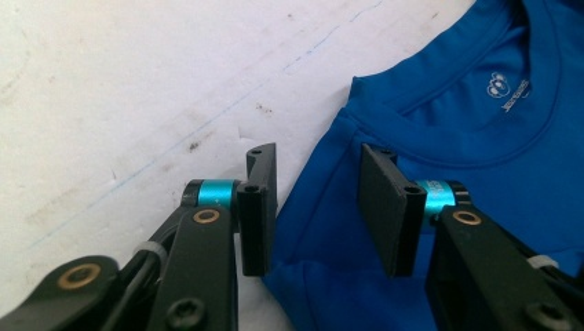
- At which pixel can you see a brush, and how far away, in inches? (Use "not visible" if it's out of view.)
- not visible
- Do you have the shirt in sight?
- yes
